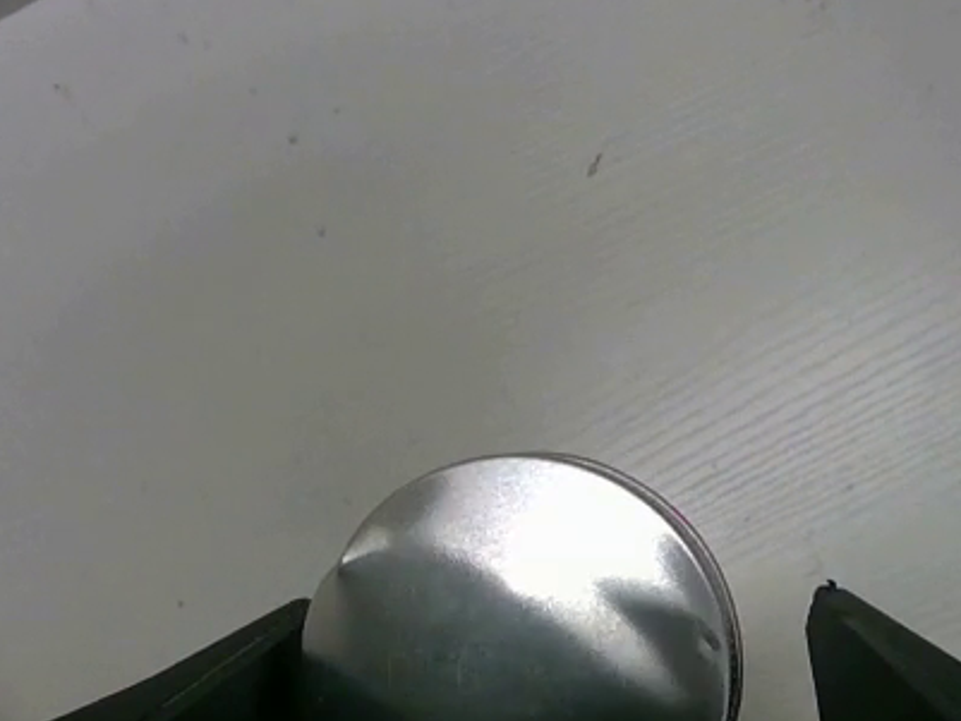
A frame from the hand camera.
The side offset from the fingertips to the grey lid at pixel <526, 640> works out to 5 millimetres to the left.
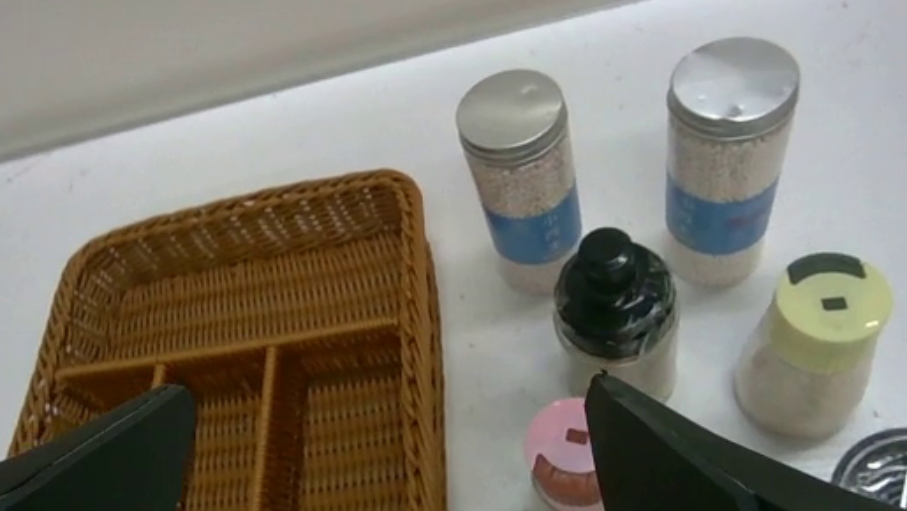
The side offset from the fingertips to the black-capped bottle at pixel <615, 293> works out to 104 millimetres to the right.
